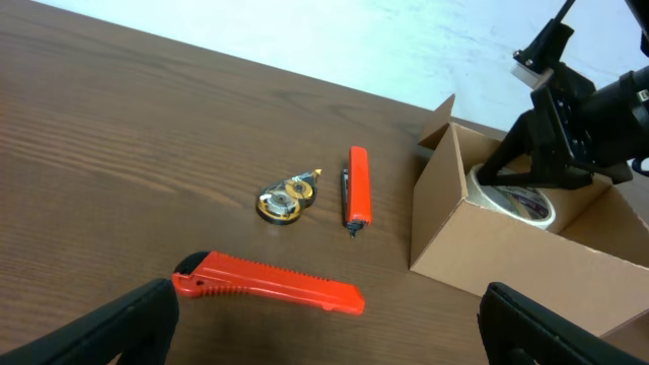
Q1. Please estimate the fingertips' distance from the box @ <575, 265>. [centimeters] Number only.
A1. 25.0

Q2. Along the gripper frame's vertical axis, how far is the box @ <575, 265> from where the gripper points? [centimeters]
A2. 9.6 down

